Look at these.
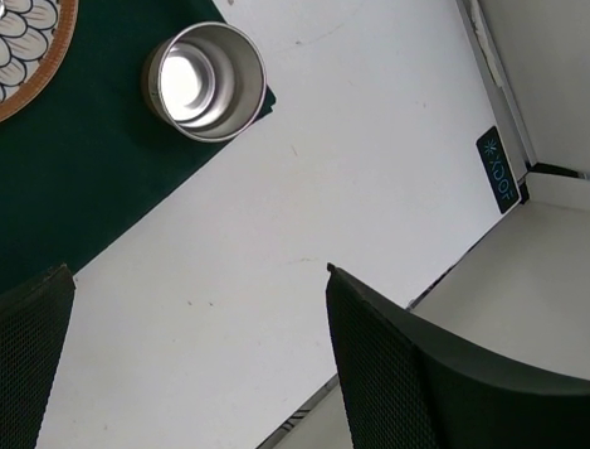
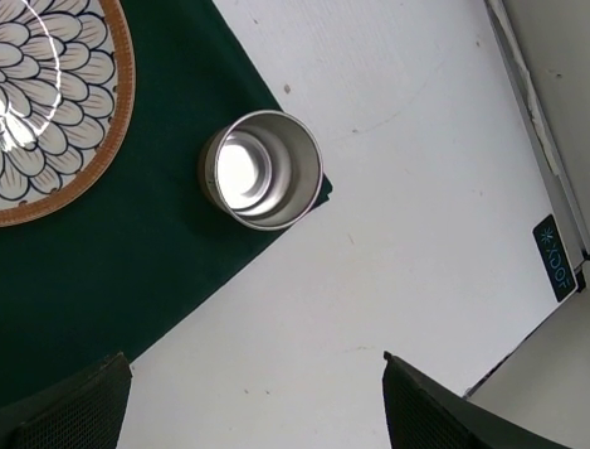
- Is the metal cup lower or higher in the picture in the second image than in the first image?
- Lower
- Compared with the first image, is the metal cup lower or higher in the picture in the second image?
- Lower
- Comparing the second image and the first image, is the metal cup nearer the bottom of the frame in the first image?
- No
